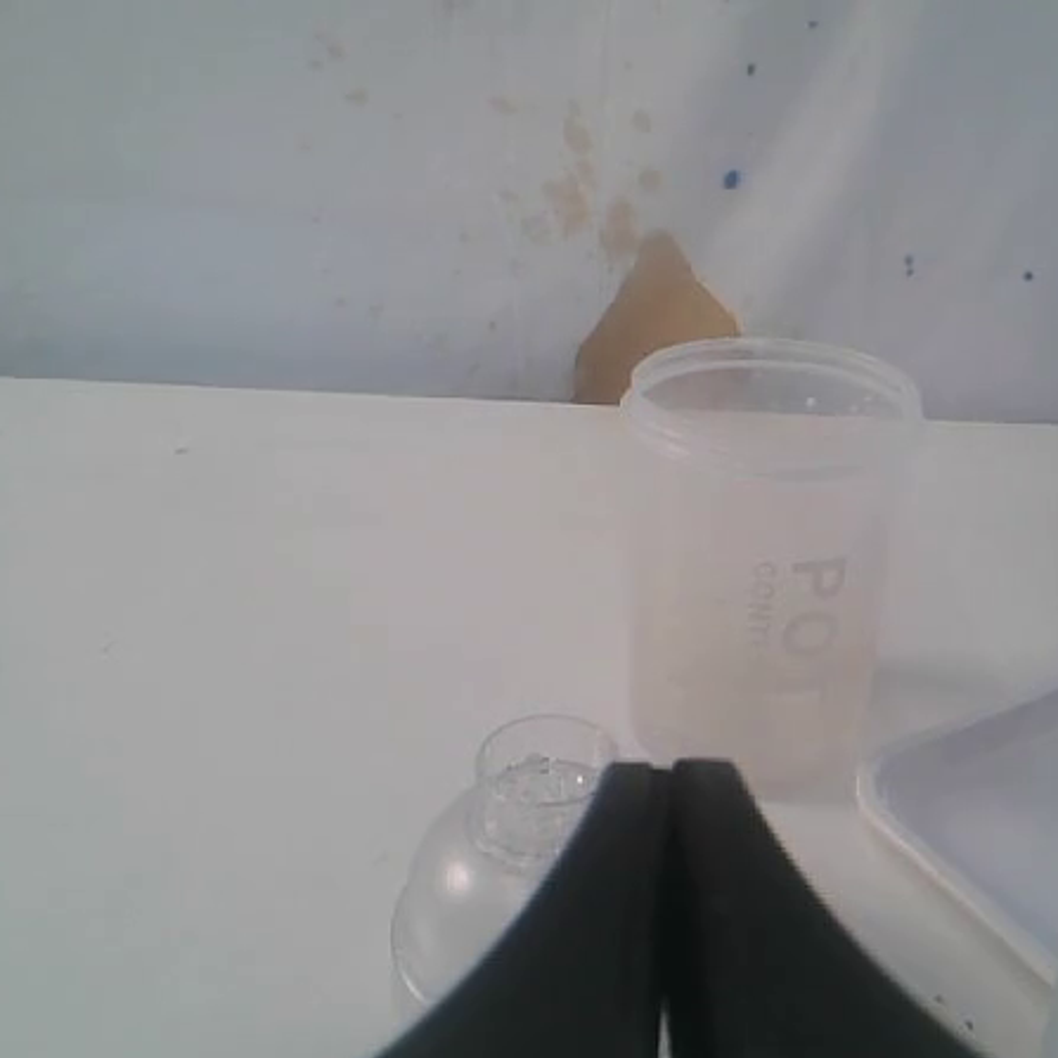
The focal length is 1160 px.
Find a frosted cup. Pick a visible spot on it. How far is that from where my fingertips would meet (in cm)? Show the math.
Where the fingertips would meet: at (665, 826), depth ≈ 12.0 cm
Frosted cup: at (772, 448), depth ≈ 34.8 cm
Forward = object depth - fingertip depth = 34.8 - 12.0 = 22.8 cm
Right of the fingertips ≈ 3.5 cm
Down from the fingertips ≈ -5.2 cm
Distance = √(forward² + right² + down²) = √(22.8² + 3.5² + (-5.2)²) = 23.6 cm
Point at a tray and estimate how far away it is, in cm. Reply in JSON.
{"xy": [988, 803], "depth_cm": 40.7}
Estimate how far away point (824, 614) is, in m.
0.37
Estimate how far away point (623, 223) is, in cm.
66.9
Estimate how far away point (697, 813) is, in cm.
10.2
